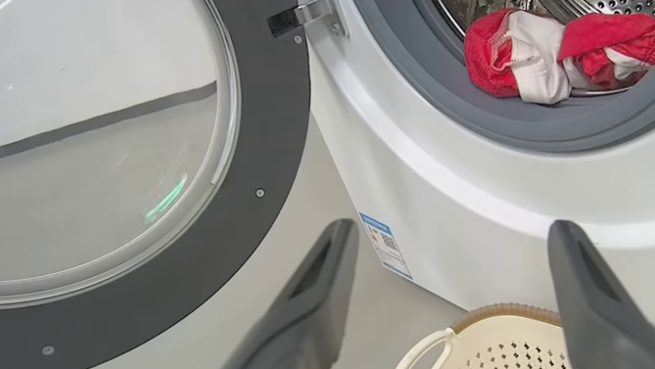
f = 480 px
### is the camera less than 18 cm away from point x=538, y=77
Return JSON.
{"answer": false}

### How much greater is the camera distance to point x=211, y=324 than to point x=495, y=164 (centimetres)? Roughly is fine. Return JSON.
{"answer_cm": 37}

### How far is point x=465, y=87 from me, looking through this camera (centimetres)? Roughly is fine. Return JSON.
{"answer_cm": 44}

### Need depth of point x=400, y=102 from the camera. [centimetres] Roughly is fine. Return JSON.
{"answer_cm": 49}

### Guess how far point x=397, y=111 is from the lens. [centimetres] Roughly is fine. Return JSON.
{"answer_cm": 50}

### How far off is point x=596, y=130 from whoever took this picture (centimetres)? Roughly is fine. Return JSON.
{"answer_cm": 31}

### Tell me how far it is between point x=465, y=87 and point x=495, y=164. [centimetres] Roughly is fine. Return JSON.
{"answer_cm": 8}

